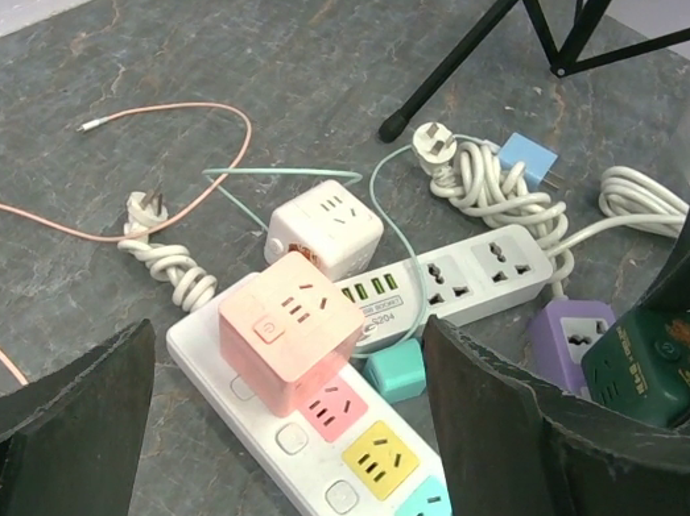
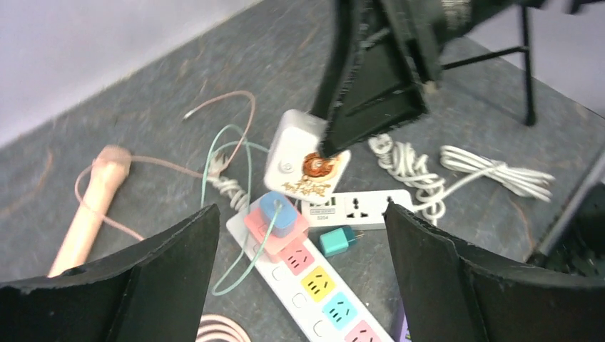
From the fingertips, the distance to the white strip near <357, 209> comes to 30 centimetres.
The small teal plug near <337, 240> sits 28 centimetres from the gripper's fingertips.
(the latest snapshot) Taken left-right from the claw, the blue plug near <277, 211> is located 3 centimetres left.
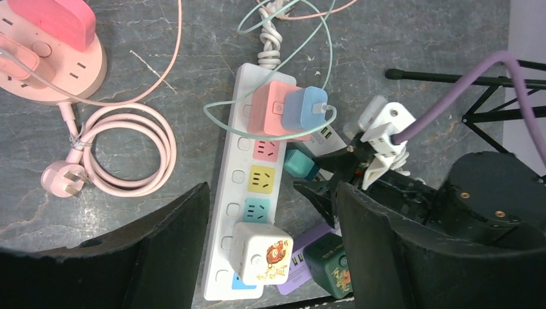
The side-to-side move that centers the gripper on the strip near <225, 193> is 6 centimetres left.
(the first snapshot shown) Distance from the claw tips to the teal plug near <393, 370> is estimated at 21 centimetres.
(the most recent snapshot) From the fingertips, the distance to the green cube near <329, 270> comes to 24 centimetres.
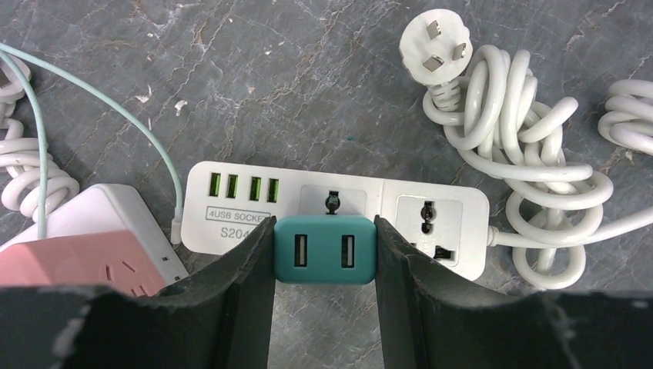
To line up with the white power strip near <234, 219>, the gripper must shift left.
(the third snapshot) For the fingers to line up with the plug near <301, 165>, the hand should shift 3 centimetres right.
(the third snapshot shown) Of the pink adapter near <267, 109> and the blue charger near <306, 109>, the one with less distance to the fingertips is the blue charger.
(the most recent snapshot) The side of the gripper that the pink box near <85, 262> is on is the left.
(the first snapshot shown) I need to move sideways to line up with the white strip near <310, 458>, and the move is 1 centimetre right.
